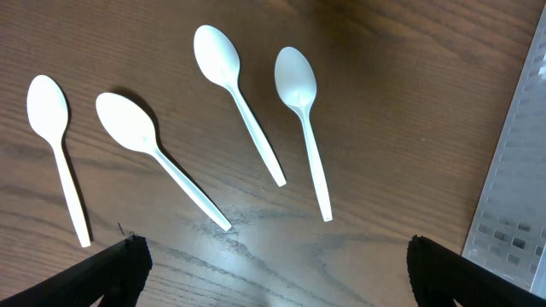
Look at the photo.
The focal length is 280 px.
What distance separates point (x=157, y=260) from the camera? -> 26.8 centimetres
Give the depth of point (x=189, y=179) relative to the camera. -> 26.6 centimetres
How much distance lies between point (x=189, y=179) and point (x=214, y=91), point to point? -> 8.7 centimetres
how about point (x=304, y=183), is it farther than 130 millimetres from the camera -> Yes
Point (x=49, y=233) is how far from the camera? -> 26.6 centimetres
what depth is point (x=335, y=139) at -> 26.5 centimetres
